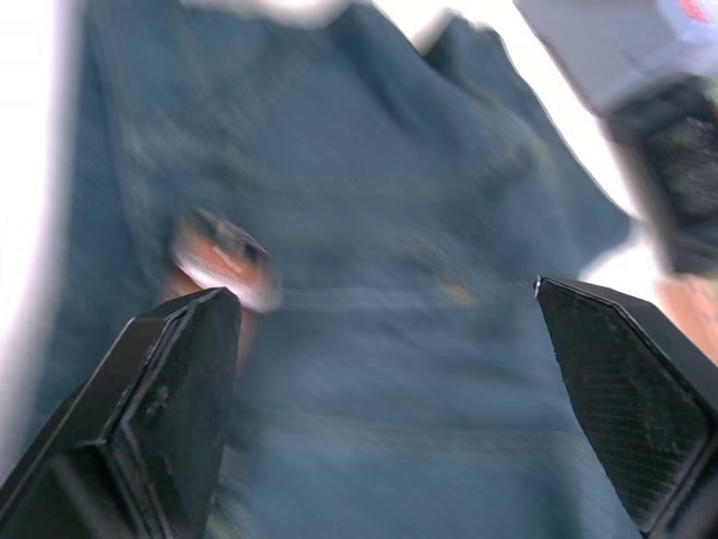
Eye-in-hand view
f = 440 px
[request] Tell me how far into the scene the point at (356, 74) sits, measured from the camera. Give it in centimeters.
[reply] 32.6
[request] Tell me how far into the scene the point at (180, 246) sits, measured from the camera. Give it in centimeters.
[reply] 19.2
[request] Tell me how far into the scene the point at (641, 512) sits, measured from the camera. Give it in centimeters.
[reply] 6.7
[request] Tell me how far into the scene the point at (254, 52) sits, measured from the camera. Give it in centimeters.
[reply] 28.1
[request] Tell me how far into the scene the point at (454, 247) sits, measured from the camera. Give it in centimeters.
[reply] 28.4
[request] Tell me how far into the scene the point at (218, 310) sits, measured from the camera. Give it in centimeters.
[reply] 9.0
